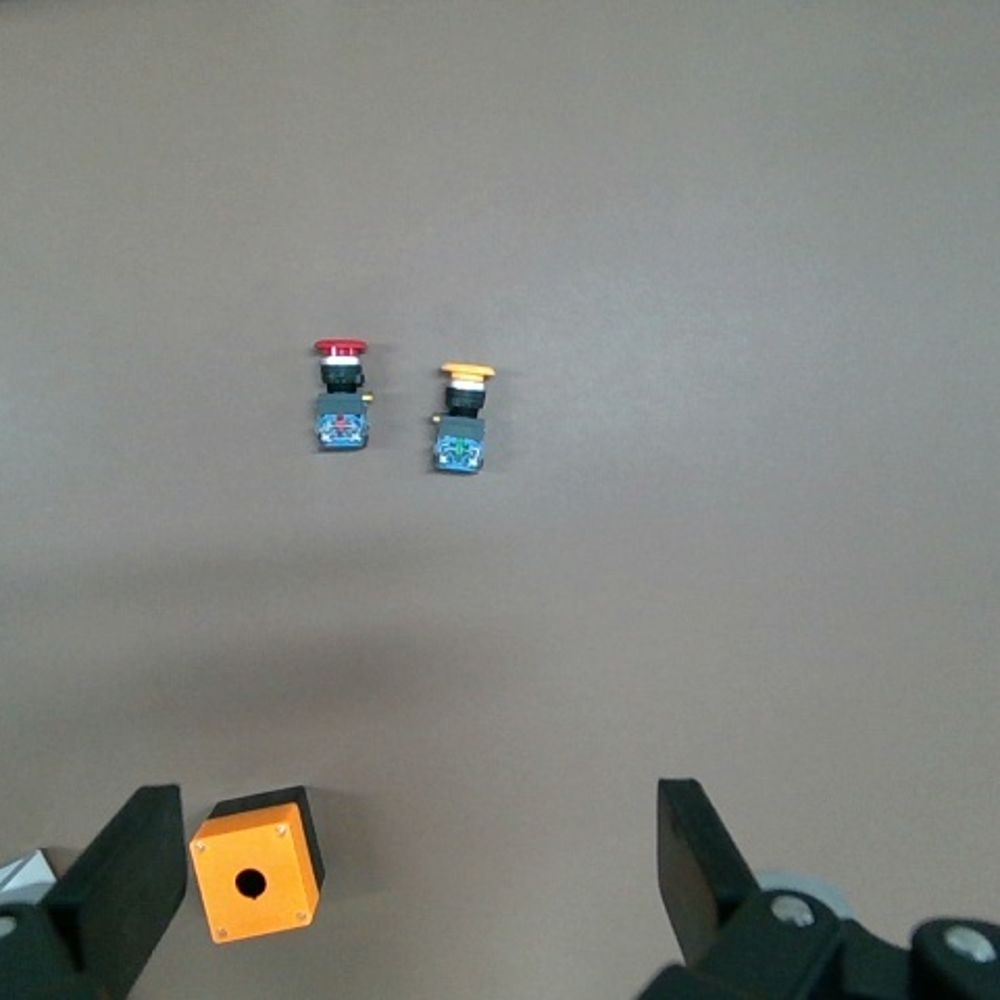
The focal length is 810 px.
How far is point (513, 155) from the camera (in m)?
0.589
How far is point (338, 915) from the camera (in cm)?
63.4
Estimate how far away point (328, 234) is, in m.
0.591
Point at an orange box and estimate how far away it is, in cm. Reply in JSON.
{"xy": [253, 853], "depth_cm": 56.5}
